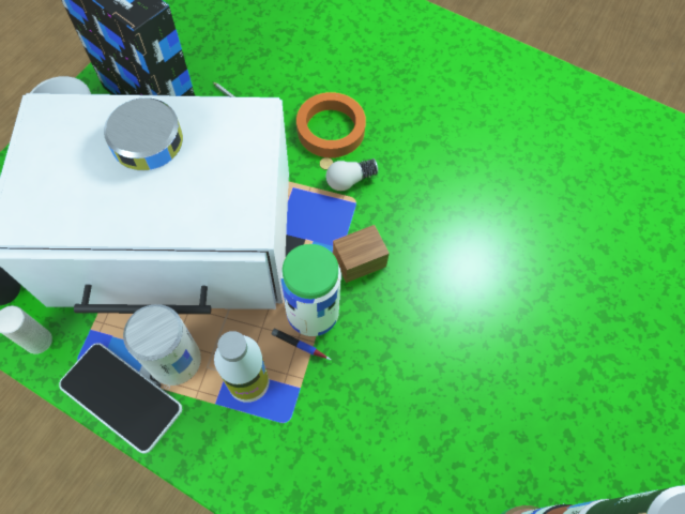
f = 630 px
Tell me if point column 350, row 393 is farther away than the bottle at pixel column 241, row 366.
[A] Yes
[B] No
[A] Yes
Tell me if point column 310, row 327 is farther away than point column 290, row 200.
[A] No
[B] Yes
[A] No
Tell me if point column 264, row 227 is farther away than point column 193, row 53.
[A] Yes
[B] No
[B] No
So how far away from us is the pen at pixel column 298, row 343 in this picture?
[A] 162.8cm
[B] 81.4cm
[B] 81.4cm
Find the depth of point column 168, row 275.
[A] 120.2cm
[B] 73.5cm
[B] 73.5cm
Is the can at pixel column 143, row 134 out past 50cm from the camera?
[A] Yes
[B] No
[A] Yes
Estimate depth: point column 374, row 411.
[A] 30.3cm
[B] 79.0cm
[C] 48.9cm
[B] 79.0cm
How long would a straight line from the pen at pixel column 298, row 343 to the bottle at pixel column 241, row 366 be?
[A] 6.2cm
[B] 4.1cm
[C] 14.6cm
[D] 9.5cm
[C] 14.6cm
